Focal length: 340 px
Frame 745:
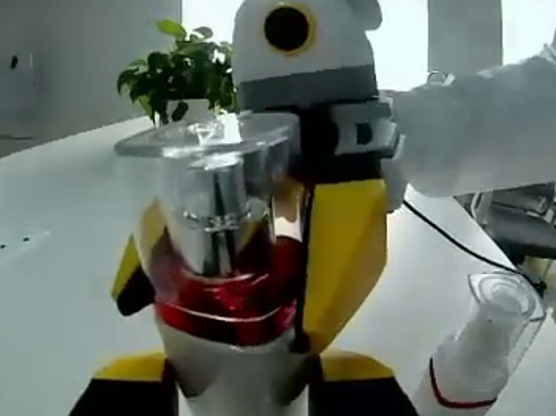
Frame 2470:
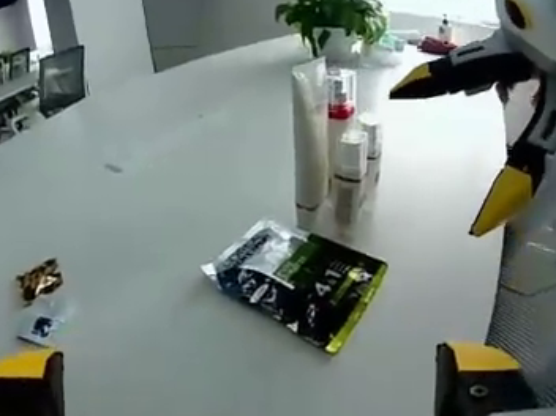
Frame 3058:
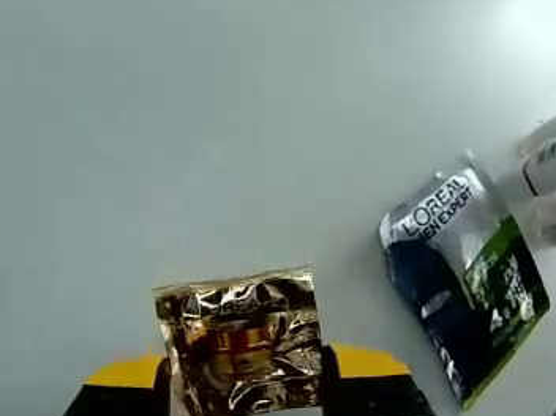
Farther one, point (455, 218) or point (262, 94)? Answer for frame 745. Point (455, 218).
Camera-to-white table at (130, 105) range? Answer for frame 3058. 19.3 centimeters.
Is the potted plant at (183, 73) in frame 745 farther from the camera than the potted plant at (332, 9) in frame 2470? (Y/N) N.
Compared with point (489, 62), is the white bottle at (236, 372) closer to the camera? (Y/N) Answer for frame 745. Y.
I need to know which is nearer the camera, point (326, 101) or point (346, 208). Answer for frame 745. Point (346, 208).
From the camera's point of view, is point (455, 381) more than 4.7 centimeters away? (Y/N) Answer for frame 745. Y.
